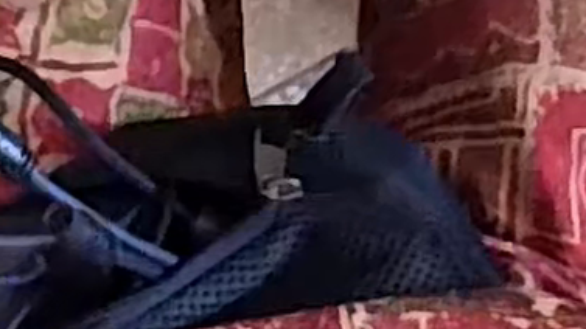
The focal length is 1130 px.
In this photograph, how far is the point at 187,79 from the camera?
1.723 feet

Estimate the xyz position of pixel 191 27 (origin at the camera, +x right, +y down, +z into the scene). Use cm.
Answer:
(-4.8, -6.5, 54.0)

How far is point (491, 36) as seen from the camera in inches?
18.61

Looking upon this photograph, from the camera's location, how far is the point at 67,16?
18.82 inches

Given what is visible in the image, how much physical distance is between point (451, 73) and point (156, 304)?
192mm

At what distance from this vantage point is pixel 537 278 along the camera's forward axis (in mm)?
432

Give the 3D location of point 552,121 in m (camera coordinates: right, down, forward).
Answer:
(0.107, -0.018, 0.463)

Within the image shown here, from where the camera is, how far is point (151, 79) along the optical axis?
50.5 cm

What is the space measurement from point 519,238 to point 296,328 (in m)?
0.155

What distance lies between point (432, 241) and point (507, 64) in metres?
0.120

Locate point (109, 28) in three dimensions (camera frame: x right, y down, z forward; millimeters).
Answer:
(-78, -58, 485)

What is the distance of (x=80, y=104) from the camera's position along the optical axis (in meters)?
0.487

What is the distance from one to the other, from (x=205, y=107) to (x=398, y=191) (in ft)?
0.552

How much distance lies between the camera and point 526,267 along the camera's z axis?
0.435 m

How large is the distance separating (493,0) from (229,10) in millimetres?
182

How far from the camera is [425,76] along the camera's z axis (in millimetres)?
489

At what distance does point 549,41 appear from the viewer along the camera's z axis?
46.4 centimetres
